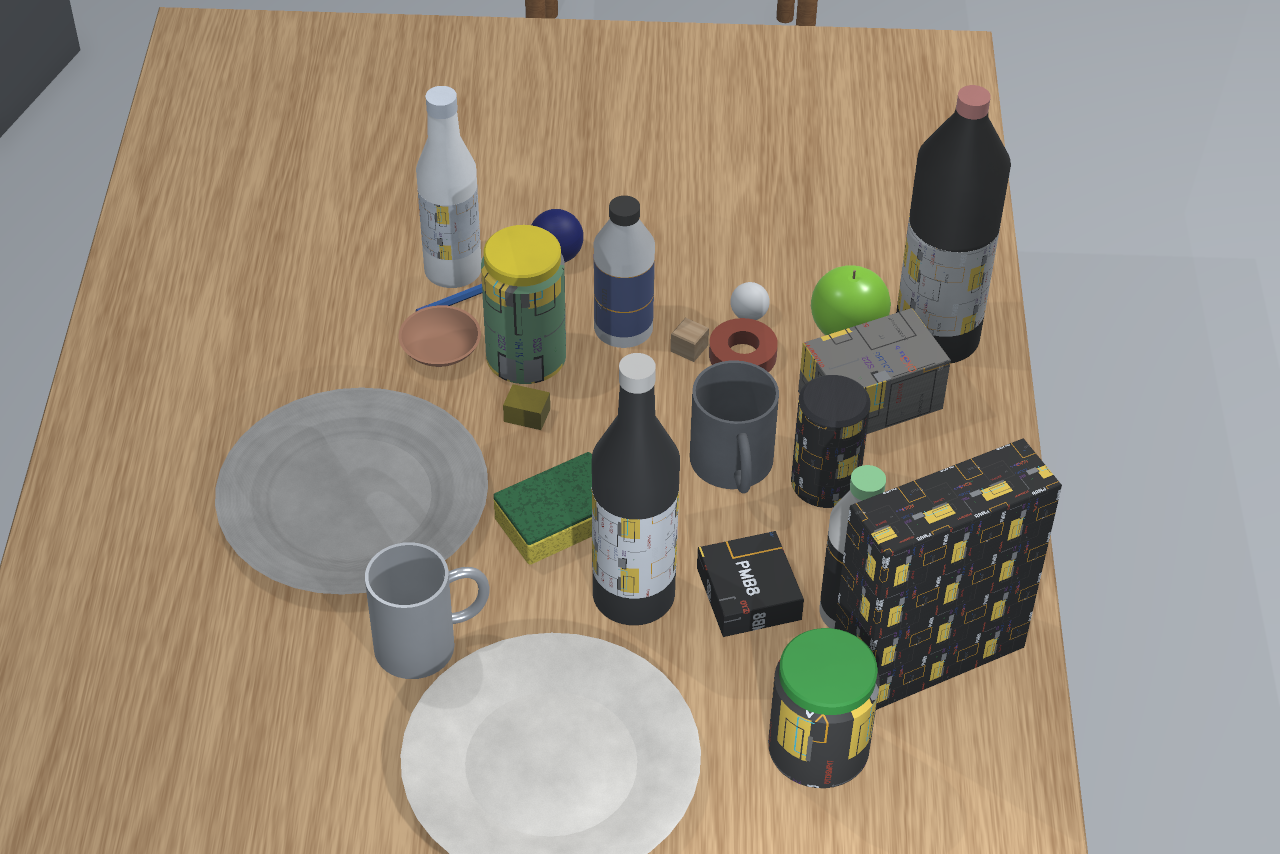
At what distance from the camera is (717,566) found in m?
2.044

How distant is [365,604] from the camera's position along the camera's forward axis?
2.051m

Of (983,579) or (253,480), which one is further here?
(253,480)

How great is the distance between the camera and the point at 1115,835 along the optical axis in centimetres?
260.3

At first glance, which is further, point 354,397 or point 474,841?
point 354,397

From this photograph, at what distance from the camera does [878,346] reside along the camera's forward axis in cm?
218.0

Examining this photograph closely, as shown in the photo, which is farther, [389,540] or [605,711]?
[389,540]

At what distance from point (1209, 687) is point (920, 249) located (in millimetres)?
868

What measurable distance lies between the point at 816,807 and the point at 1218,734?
0.959 m

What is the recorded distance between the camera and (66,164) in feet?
11.038

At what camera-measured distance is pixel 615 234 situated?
7.150 feet

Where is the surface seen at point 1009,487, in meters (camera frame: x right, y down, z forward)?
(0.305, 0.050, 1.856)

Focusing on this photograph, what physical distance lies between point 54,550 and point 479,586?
0.417 m

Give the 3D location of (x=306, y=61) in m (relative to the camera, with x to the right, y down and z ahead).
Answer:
(-0.382, -0.419, 2.574)

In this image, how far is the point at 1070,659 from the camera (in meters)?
2.771

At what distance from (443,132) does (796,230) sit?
41.8 centimetres

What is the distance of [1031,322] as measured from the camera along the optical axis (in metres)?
3.164

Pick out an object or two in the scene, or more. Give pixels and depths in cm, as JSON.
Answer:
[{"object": "bottle", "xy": [624, 276], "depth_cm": 219.9}]
